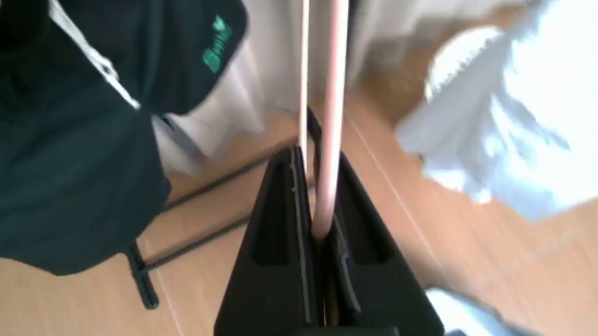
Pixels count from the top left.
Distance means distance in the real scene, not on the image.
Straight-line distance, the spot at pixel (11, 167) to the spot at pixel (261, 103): 36.3 inches.
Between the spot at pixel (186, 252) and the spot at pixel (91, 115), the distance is 34.0 inches.
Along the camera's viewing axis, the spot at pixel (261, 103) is 47.0 inches out.
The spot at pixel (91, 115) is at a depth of 16.1 inches.
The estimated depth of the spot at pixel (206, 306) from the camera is 44.8 inches.
